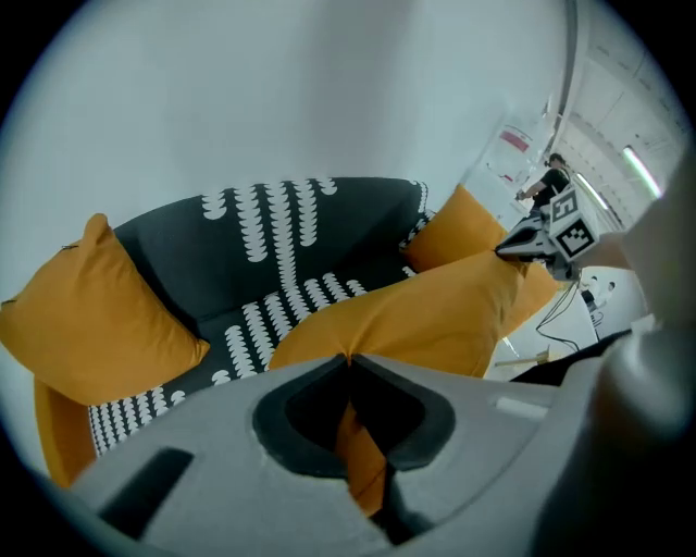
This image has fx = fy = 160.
Query: I'd like the distance from the camera to the surface at x=452, y=217. Give it in mm. A rough figure will do.
Result: ~519 millimetres.
Query: I want the one farther from the camera, the surface at x=450, y=231 or the surface at x=322, y=223.
Result: The surface at x=450, y=231.
Query: Estimate how far from the lens the surface at x=351, y=217 is. Give it in mm. A rough figure will do.
Result: ~471 millimetres.
Query: Which is closest to the camera between the surface at x=317, y=183 and the surface at x=307, y=282?
Result: The surface at x=317, y=183.
Query: I'd like the distance from the camera to the surface at x=400, y=177. Give it in mm. A rough figure will do.
Result: ~557 millimetres.
